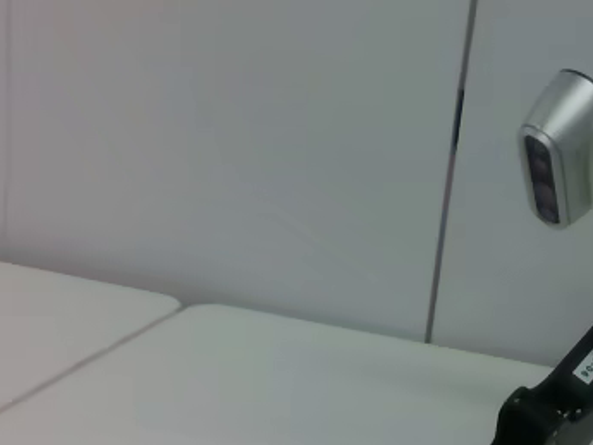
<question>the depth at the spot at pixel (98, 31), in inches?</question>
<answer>34.6 in</answer>
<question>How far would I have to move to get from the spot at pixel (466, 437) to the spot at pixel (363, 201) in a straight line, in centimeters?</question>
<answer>24.9 cm</answer>
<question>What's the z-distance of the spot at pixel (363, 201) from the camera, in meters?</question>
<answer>0.838 m</answer>
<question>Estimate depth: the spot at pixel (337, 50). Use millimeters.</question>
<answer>821 mm</answer>
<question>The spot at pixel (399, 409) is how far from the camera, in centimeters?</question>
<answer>68.3 cm</answer>
